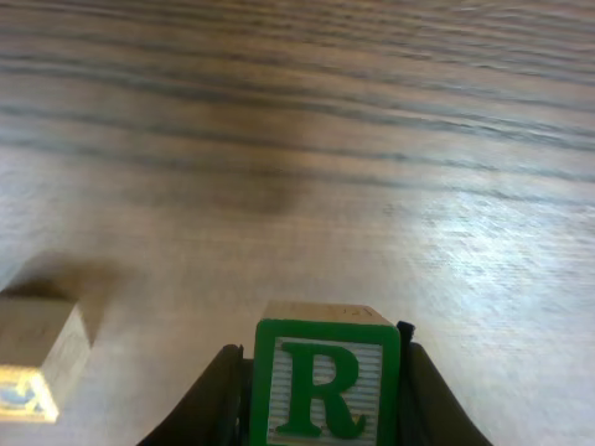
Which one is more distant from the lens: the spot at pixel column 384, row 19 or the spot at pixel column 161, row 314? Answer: spot at pixel column 161, row 314
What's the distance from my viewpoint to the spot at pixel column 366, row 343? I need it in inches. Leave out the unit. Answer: 3.1
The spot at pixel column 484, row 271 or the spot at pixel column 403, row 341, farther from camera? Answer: spot at pixel column 484, row 271
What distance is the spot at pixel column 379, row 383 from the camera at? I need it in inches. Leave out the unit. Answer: 3.1
